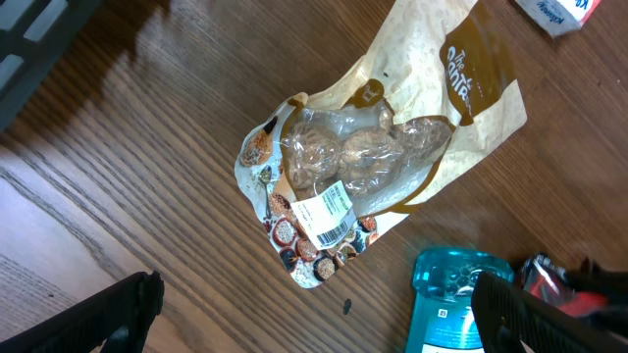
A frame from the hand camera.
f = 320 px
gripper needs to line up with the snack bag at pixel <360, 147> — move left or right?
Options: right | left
right
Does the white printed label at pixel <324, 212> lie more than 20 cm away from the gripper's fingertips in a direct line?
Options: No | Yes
No
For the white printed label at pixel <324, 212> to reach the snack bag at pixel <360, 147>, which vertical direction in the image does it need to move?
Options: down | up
up
